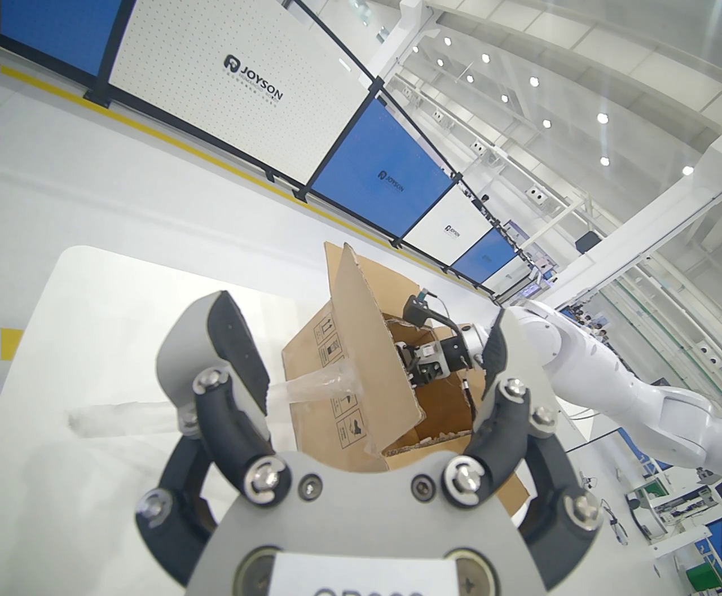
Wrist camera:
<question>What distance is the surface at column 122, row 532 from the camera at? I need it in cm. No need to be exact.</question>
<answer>23 centimeters</answer>
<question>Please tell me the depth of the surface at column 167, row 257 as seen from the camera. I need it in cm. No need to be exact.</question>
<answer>120 centimeters</answer>
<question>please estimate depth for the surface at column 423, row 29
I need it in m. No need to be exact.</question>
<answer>5.51 meters</answer>
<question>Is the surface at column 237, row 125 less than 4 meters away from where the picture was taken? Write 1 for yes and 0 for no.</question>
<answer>1</answer>
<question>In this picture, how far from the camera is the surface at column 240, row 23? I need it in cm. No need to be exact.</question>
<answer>151 centimeters</answer>
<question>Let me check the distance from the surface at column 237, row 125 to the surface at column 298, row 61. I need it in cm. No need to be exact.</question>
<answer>61 centimeters</answer>
